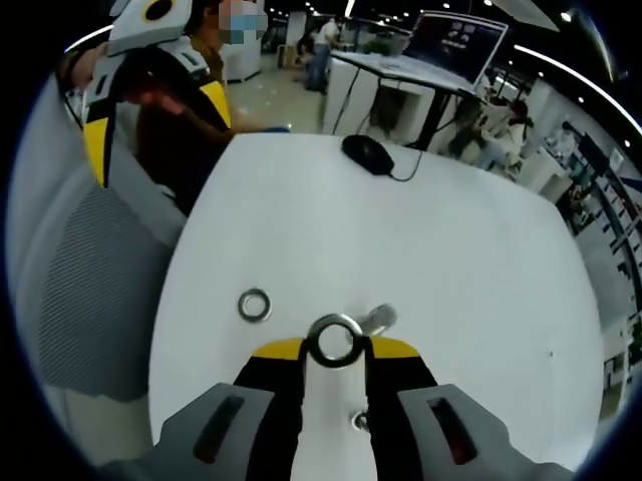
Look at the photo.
**Question:** What's the depth to point (337, 334)?
Options: 13 centimetres | 6 centimetres | 9 centimetres | 20 centimetres
**Answer:** 20 centimetres

**Question:** Say the depth of point (335, 166).
Options: 34 centimetres | 71 centimetres
**Answer:** 34 centimetres

**Question:** Range to point (365, 259)?
Options: 25 centimetres | 39 centimetres
**Answer:** 25 centimetres

**Question:** Say the depth of point (249, 98).
Options: 392 centimetres | 253 centimetres
**Answer:** 253 centimetres

**Question:** How far from the camera would you say point (438, 254) is?
Options: 14 centimetres | 27 centimetres | 51 centimetres | 7 centimetres
**Answer:** 27 centimetres

**Question:** Estimate how far from the lens point (185, 265) is.
Options: 8 centimetres | 13 centimetres | 21 centimetres
**Answer:** 21 centimetres

**Question:** Point (254, 223) is how far from the camera?
Options: 17 centimetres | 38 centimetres | 26 centimetres | 56 centimetres
**Answer:** 26 centimetres

**Question:** How far apart are point (335, 166) and point (438, 254) in real space, point to point?
Options: 11 centimetres | 22 centimetres | 43 centimetres
**Answer:** 22 centimetres

